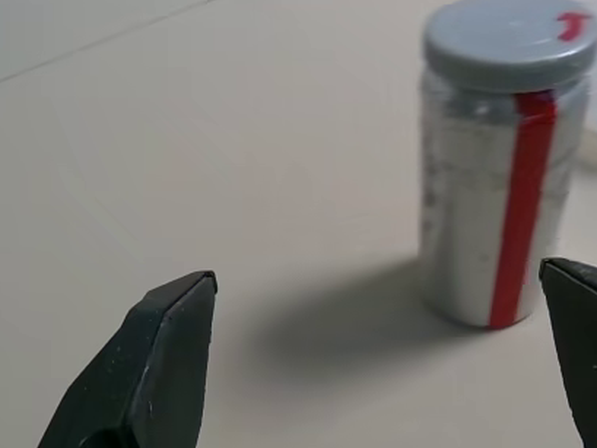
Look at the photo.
Is the point at (x=472, y=296) more than 0.29 meters from where the picture was taken? Yes or no?
no
Need depth of the point at (x=189, y=330) from the camera. Tell me briefly.
Somewhere near 0.106 meters.
Length of the straight line joining the point at (x=189, y=330) and the point at (x=510, y=224)? Tell me briefly.
0.130 meters
Need depth of the point at (x=510, y=224) from the camera. Tell me briefly.
Maybe 0.195 meters.
